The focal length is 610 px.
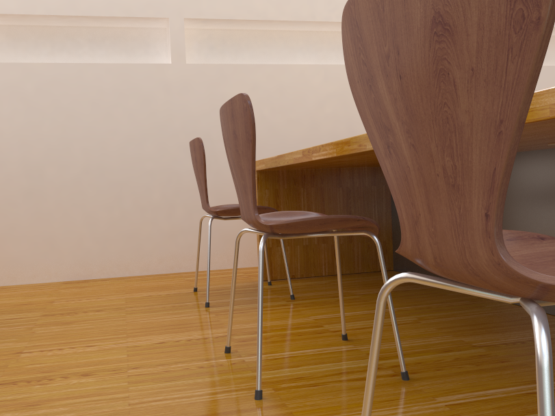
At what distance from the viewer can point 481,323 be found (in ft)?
6.48

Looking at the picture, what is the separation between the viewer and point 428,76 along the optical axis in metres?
0.55

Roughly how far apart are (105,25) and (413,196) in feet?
10.9

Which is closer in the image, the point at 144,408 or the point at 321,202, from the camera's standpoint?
the point at 144,408

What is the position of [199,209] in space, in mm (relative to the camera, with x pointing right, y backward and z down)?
(-457, -3553, 10)

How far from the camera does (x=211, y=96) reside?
3.56 meters

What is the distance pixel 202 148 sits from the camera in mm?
2437

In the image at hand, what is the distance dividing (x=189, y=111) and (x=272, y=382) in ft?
7.67

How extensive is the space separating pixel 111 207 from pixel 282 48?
1.48m

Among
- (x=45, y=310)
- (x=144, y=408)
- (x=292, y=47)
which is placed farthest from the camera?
(x=292, y=47)

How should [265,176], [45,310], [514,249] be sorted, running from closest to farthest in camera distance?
[514,249]
[45,310]
[265,176]

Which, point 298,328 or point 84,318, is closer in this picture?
point 298,328

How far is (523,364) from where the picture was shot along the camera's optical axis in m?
1.52

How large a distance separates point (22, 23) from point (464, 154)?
3.49 metres

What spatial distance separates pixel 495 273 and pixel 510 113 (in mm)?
145

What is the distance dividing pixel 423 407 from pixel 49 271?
103 inches

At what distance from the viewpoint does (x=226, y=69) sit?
3.57 m

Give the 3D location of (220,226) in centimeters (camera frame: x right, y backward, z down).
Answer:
(-34, -359, 11)

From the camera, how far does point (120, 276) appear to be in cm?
345

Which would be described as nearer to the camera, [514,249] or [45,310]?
[514,249]

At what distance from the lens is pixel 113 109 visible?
135 inches

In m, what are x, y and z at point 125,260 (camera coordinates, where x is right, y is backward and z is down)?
(-0.87, -3.45, 0.30)

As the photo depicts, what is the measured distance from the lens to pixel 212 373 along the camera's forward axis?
5.09 ft
